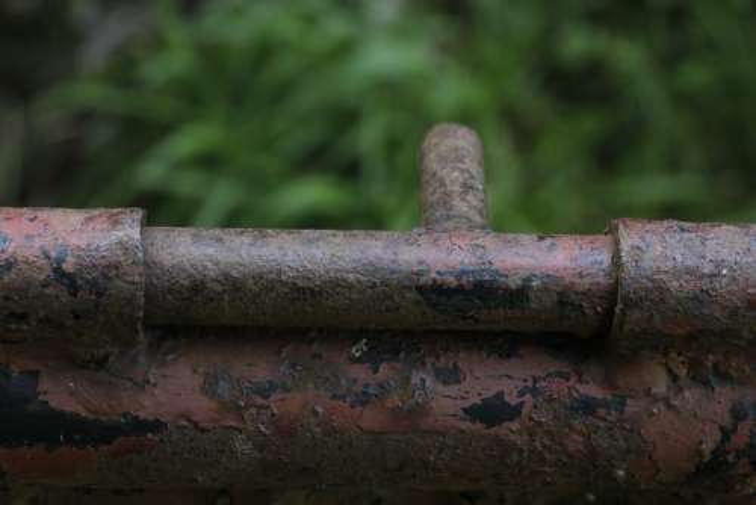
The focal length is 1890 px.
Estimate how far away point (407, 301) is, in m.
0.35
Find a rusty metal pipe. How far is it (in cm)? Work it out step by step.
Location: (380, 278)
Edge pixels: (148, 274), (611, 283)
Apparent span = √((611 − 148)² + (283 − 274)²) = 463 px
Real span ≈ 8.6 cm
Distance = focal length × real span ÷ apparent span = 1890 × 8.6 ÷ 463 = 35.1 cm
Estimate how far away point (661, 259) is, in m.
0.35
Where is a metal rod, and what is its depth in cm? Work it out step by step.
Location: (452, 179)
Edge pixels: (449, 124), (455, 229)
Apparent span = √((455 − 449)² + (229 − 124)²) = 105 px
Real span ≈ 2.2 cm
Distance = focal length × real span ÷ apparent span = 1890 × 2.2 ÷ 105 = 39.6 cm
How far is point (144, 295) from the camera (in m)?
0.35
